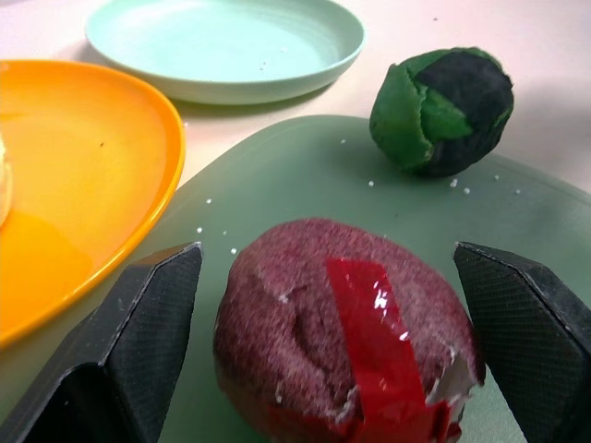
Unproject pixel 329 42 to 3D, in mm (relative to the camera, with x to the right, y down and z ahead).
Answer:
(28, -140, 286)

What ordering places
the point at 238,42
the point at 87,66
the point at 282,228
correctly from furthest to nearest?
1. the point at 238,42
2. the point at 87,66
3. the point at 282,228

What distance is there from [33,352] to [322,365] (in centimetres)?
9.6

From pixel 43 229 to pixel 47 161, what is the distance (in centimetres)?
4.6

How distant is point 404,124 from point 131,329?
0.13 meters

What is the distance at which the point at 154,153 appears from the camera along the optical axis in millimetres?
171

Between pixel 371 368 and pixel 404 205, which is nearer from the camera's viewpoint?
pixel 371 368

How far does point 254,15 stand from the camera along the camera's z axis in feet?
1.04

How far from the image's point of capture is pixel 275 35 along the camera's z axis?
0.977 ft

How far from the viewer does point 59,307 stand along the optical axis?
0.10 metres

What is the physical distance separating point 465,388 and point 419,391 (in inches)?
0.45

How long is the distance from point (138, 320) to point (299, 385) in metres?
0.03

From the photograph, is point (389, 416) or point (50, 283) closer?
point (389, 416)

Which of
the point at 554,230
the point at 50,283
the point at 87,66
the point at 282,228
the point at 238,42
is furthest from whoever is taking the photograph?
the point at 238,42

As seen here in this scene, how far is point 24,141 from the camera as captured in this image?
18.3 cm

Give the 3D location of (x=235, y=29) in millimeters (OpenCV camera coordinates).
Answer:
(-48, -159, 300)

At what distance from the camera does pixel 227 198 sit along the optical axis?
162 millimetres

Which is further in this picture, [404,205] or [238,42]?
[238,42]

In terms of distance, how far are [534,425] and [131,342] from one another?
0.08 metres

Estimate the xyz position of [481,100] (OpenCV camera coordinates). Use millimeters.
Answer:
(74, -48, 142)

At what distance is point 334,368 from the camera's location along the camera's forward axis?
0.06 meters

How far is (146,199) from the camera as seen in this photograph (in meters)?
0.15

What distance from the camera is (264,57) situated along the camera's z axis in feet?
0.88
